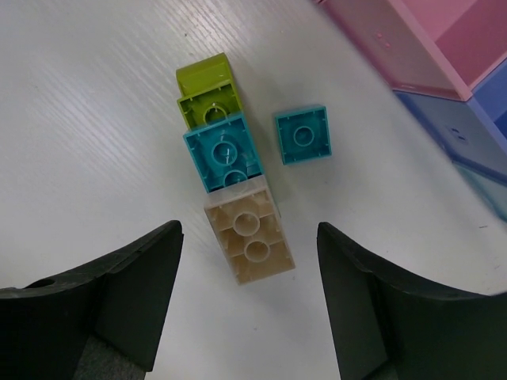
Do you know how far the fingertips are from the yellow-green lego located at 207,85, in cm? Use a full sentence.
Answer: The distance separating the yellow-green lego located at 207,85 from the fingertips is 8.2 centimeters.
How much left-right adjustment before the fingers are lined up with the cyan lego located at 223,150, in cm? Use a full sentence.
Answer: Compared with the fingertips, the cyan lego located at 223,150 sits off to the side by 1.3 centimeters left.
How much distance separates the camera from the cyan lego located at 223,150, in cm? Use a full sentence.
Answer: Along the camera's viewing axis, the cyan lego located at 223,150 is 15.8 centimeters out.
